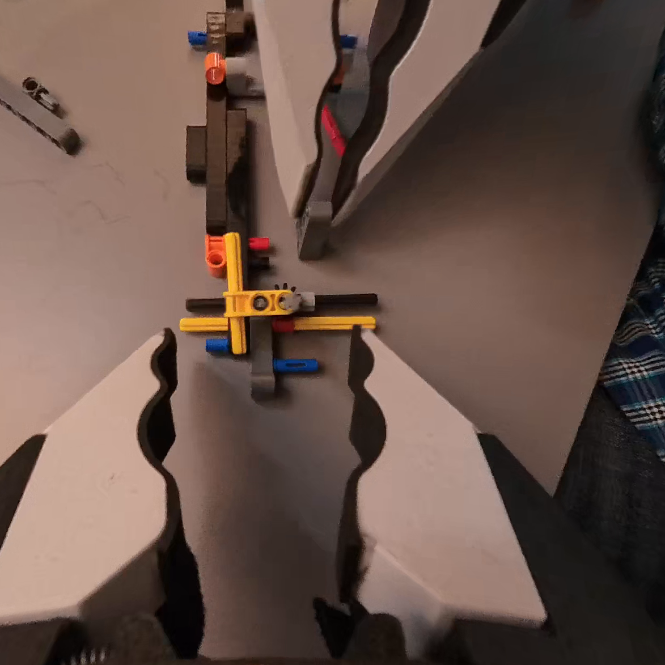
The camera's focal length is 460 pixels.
The distance between the camera and the spot at pixel <618, 275> comes out to 208 millimeters.
The distance between the camera and the spot at pixel <70, 610> comes out to 52 millimeters.
The distance between the camera and the spot at pixel <609, 407> comes out to 209 millimeters.
The distance between the camera and the spot at pixel <530, 161> comes out to 219 millimeters.
The distance between the camera and the spot at pixel <440, 272> comes out to 194 millimeters.
